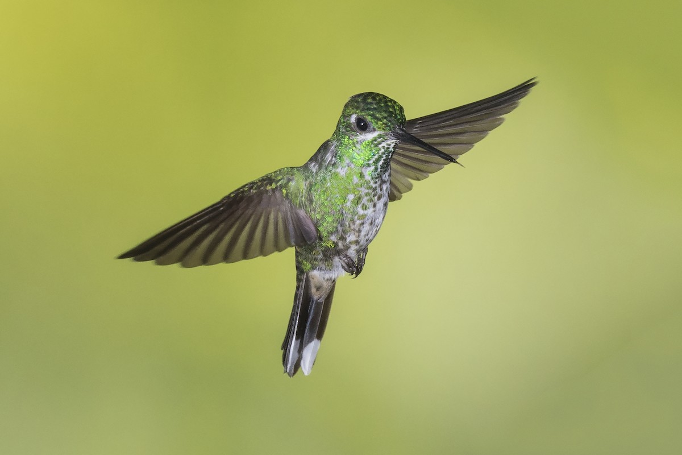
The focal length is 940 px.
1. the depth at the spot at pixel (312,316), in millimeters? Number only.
248
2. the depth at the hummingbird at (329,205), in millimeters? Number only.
217
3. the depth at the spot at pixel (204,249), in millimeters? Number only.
217
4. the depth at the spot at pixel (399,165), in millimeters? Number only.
266
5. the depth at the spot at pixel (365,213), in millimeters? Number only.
216
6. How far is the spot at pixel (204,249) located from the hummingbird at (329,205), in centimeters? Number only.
3.1
